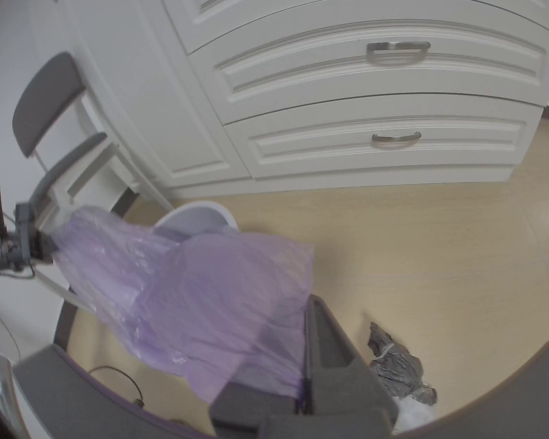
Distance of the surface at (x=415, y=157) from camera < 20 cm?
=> No.
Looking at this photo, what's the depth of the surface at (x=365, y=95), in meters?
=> It's about 0.268 m away.
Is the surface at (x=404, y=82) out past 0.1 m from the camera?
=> Yes.
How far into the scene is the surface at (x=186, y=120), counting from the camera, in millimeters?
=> Approximately 429 mm.
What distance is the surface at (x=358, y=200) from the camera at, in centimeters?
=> Approximately 45.8 cm.
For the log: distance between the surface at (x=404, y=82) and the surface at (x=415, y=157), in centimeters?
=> About 18.5 cm apart.
